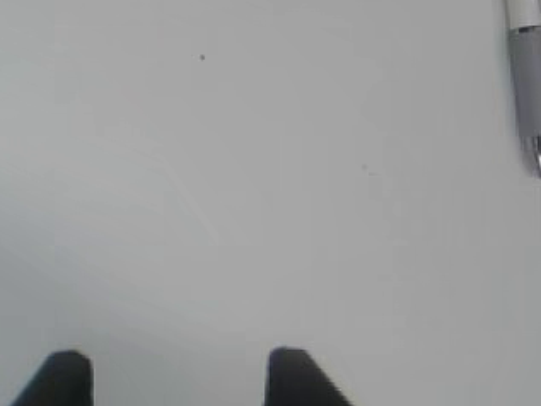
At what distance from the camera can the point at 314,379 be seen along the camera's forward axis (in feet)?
0.36

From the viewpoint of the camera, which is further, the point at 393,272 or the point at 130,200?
the point at 393,272

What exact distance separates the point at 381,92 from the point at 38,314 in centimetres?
14.7

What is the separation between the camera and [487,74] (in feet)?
1.08

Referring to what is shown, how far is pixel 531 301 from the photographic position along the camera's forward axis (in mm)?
333

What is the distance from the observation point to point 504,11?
33.0 cm

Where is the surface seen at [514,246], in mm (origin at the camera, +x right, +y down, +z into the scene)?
(91, 16, 331)

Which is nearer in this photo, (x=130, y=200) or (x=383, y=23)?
(x=130, y=200)

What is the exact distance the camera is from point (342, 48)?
311 millimetres

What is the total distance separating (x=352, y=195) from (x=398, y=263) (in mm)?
31

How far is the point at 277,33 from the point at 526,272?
131mm

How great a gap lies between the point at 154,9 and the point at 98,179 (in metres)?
0.06

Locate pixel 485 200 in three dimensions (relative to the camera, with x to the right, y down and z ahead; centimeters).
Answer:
(7.9, -0.1, 32.8)

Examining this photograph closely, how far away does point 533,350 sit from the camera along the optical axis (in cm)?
33.4

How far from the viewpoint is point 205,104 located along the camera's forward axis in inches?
11.62

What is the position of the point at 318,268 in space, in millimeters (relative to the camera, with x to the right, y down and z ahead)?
(17, 24, 308)

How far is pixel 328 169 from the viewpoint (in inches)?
12.17

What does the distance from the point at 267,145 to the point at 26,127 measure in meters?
0.09

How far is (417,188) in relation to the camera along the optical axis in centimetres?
32.0

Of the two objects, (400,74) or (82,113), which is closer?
(82,113)

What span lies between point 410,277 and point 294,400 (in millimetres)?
222
